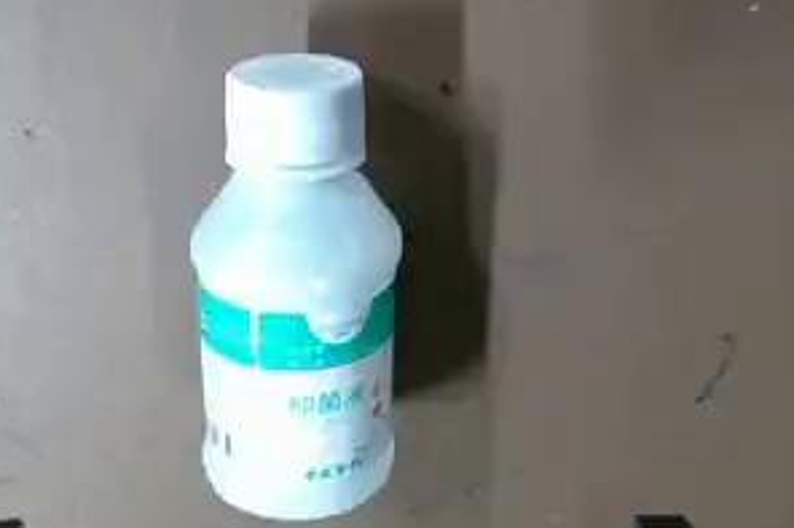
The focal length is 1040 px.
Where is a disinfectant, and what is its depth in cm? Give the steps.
Location: (293, 306)
Opposite edges: (297, 54), (297, 518)
Span in pixels = 518 − 54 = 464 px
True span ≈ 10.4 cm
Depth = focal length × true span / span in pixels = 1040 × 10.4 / 464 = 23.3 cm
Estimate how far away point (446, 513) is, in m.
0.283
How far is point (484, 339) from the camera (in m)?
0.263
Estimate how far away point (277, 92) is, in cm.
21.0
